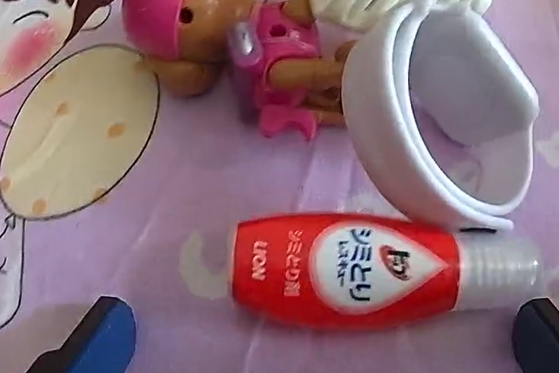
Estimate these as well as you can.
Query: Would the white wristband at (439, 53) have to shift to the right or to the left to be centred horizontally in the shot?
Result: Left
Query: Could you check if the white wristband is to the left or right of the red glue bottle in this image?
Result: Right
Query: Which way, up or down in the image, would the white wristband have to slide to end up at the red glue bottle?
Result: Down
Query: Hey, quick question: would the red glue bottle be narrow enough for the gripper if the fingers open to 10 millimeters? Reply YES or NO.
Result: NO
